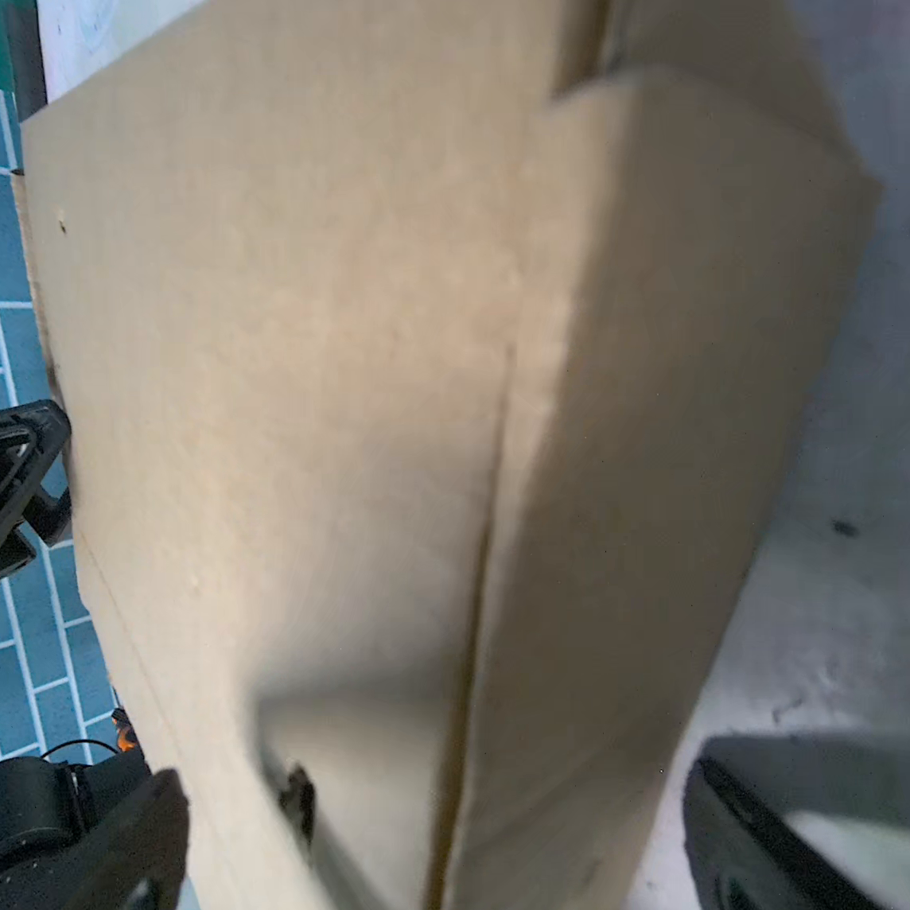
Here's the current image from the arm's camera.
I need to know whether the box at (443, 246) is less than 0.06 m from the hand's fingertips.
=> no
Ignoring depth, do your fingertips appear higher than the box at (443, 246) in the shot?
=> no
